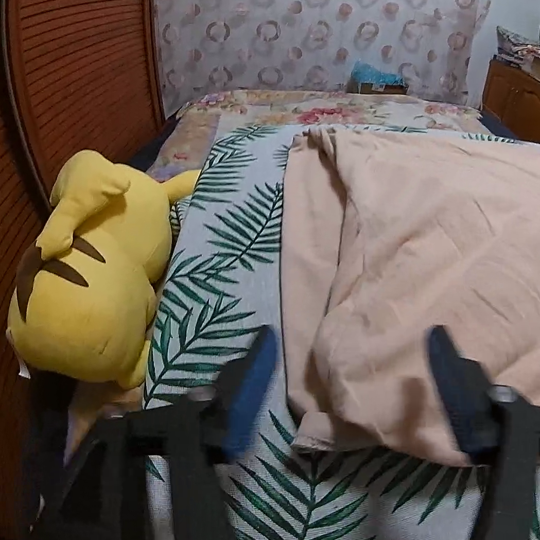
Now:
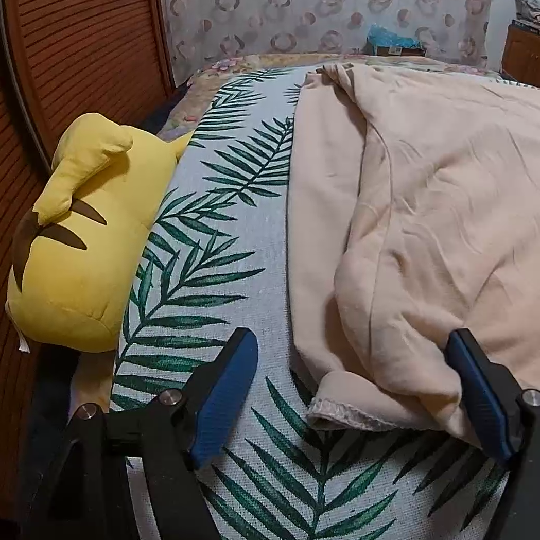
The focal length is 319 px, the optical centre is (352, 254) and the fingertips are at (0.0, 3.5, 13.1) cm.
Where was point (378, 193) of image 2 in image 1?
[353, 264]
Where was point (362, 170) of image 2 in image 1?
[341, 241]
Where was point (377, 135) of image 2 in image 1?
[354, 209]
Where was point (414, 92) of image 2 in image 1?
[390, 156]
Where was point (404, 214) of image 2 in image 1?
[372, 283]
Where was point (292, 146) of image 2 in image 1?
[282, 214]
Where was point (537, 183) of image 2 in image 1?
[500, 238]
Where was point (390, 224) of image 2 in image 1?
[360, 292]
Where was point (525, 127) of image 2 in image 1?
[491, 184]
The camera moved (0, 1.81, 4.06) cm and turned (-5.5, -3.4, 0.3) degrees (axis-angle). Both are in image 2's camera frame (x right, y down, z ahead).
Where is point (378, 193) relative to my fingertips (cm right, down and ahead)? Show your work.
In image 1: (353, 264)
Lens distortion: small
Corrected for the turn = (353, 264) rotated by (5.5, 3.4, -0.3) degrees = (372, 233)
Disparity in y = 233 - 193 = 40 px
Pixels from centre = 233 - 254 = -21 px
Depth = (focal length * move down - pixels from centre * move ahead) / disparity = (319 * 1.81 - (-21) * 4.06) / 40 = (577.39 - (-85.26)) / 40 = 662.65 / 40 = 16.6 cm
Right of the camera = (x - centre x) * depth / focal length = (378 - 352) * 16.6 / 319 = 1.4 cm
Down from the camera = (y - centre y) * depth / focal length = (193 - 254) * 16.6 / 319 = -3.2 cm
Offset = (right, down, depth) - fingertips = (1.4, -3.2, 16.6) - (0.0, 3.5, 13.1) = (1.4, -6.7, 3.5) cm
Would closing now pinch that exact spot? no
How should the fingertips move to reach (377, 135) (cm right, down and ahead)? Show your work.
In image 1: (354, 209)
Lens distortion: too large to triangulate
Depth ≈ 19.3 cm
Right of the camera ≈ 1.6 cm
Down from the camera ≈ -7.6 cm
Offset = (right, down, depth) - fingertips = (1.6, -7.6, 19.3) - (0.0, 3.5, 13.1) = (1.6, -11.1, 6.2) cm
Would closing now pinch that exact spot? no
